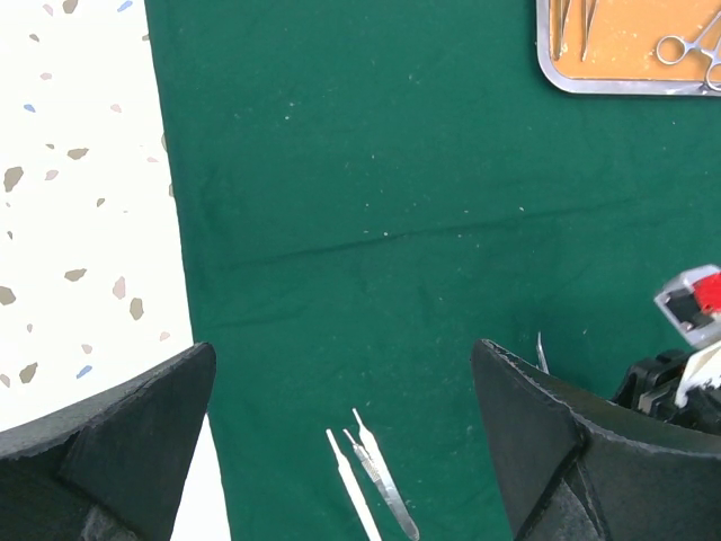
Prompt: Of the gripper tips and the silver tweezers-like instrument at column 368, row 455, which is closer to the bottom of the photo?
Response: The silver tweezers-like instrument at column 368, row 455

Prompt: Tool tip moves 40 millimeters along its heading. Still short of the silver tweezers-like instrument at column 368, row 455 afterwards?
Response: Yes

